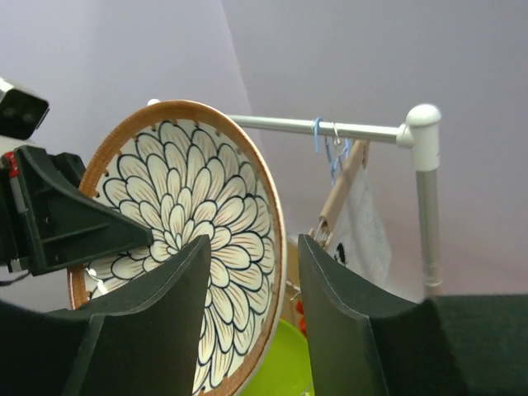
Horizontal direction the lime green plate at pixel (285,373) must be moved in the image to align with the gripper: left.
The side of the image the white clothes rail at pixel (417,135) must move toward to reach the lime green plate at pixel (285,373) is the left.
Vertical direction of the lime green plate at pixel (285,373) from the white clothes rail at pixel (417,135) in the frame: down
